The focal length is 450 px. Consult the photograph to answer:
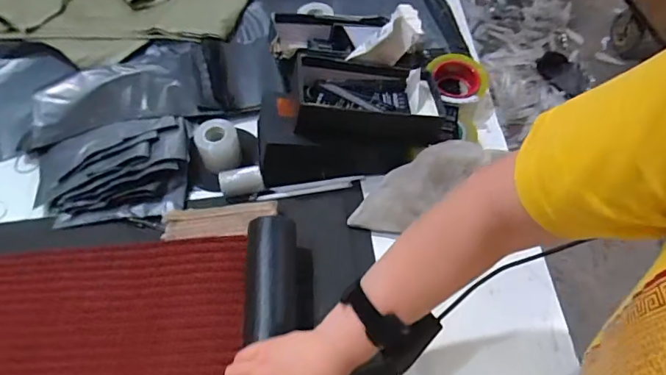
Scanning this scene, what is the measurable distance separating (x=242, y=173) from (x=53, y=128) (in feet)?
1.216

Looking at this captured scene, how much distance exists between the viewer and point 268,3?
103.1 centimetres

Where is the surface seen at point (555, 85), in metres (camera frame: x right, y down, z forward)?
(0.938, -0.429, 1.915)

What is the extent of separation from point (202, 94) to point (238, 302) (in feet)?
1.337

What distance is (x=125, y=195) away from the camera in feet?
2.341

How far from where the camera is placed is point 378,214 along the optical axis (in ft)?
2.177

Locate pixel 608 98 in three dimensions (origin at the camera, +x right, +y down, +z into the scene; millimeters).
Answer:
(182, -59, 300)

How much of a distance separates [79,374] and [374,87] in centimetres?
57.7

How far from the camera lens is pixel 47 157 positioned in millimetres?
770

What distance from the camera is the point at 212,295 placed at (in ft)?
1.986

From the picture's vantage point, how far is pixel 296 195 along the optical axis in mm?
722

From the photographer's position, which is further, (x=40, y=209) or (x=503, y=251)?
(x=40, y=209)

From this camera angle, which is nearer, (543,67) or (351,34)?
(351,34)

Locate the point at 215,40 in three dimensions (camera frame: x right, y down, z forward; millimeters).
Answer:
(-230, -287, 889)

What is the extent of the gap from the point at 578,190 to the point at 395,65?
45.3 centimetres

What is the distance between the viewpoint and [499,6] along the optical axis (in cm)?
218.1

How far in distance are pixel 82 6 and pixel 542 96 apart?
1696mm

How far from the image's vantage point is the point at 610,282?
593 millimetres

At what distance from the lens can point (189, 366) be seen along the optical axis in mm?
560

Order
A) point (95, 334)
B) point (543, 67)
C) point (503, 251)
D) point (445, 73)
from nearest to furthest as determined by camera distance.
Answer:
point (503, 251), point (95, 334), point (445, 73), point (543, 67)

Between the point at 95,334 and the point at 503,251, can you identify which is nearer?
the point at 503,251

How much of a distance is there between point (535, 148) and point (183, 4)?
85.9cm

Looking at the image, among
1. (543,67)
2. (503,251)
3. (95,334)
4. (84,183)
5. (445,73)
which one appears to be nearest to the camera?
(503,251)
